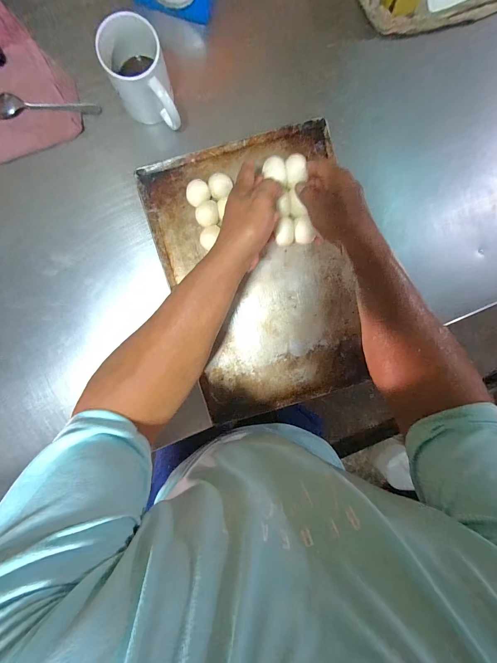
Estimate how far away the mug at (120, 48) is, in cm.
42.7
